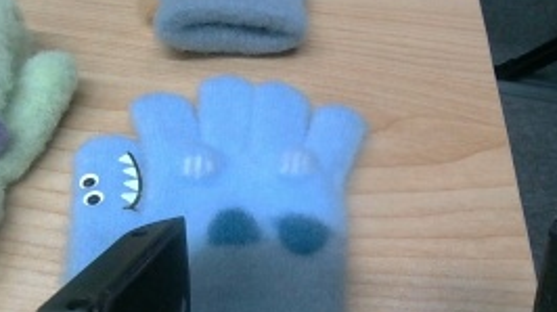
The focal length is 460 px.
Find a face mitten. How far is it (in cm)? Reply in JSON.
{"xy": [227, 11], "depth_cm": 16.8}
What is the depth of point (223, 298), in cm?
10.6
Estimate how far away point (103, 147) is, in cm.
13.7
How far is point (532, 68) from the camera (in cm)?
115.9
